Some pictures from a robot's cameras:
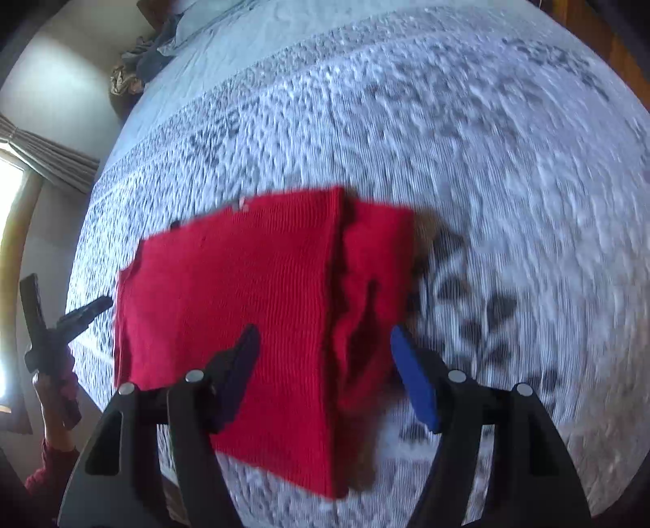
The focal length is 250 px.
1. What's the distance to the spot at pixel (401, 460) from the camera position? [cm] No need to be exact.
15 cm
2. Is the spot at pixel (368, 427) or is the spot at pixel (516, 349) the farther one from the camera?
the spot at pixel (368, 427)
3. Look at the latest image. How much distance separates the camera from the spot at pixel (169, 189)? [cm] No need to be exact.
42 cm
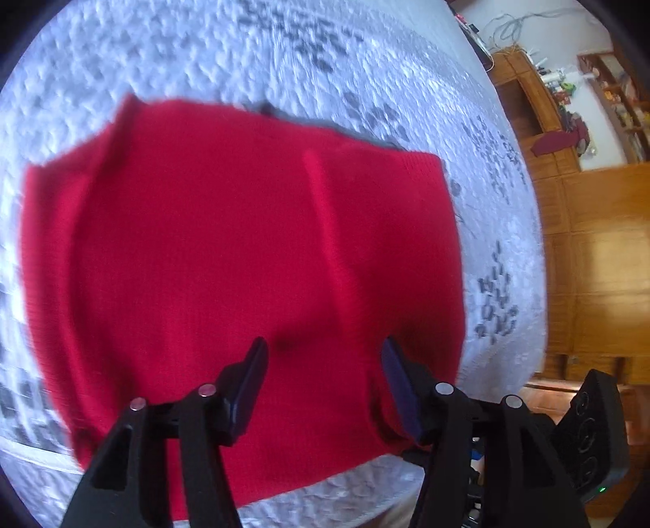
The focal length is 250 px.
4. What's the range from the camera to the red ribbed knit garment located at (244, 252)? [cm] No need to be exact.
14 cm
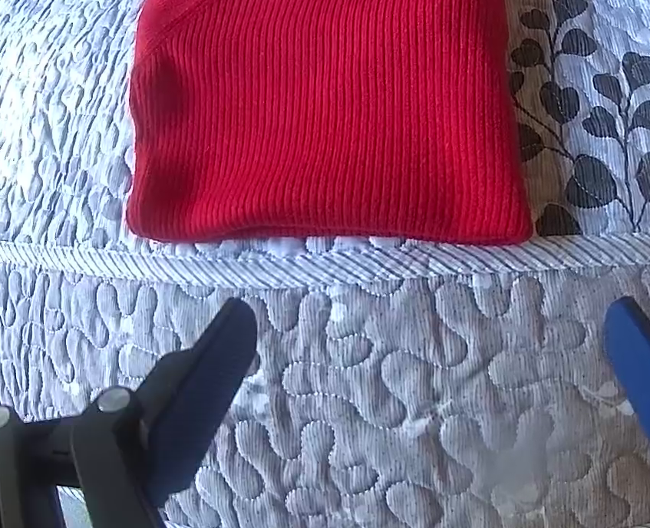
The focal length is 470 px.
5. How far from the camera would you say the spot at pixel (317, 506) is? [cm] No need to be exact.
22 cm
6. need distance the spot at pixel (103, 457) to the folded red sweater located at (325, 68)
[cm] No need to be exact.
22 cm
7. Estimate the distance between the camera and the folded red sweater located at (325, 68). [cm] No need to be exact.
24 cm
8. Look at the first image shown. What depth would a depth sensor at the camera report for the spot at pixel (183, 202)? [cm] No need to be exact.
38 cm
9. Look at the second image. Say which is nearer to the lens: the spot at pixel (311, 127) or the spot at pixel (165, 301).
the spot at pixel (165, 301)
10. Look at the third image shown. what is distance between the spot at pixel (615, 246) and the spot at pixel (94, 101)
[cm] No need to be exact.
38 cm
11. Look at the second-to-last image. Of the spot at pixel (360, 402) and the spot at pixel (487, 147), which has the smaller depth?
the spot at pixel (360, 402)
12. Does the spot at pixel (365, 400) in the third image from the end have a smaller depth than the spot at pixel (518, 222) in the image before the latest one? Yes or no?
yes
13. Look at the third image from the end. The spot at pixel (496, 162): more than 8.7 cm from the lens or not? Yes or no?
yes
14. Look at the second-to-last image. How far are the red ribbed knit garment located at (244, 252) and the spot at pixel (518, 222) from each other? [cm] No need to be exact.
55 cm
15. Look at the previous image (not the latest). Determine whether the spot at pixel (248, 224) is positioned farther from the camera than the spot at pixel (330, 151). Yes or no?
no
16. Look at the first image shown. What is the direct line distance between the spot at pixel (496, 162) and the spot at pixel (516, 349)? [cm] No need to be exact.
16 cm
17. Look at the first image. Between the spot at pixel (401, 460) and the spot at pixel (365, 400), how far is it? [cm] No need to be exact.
7 cm
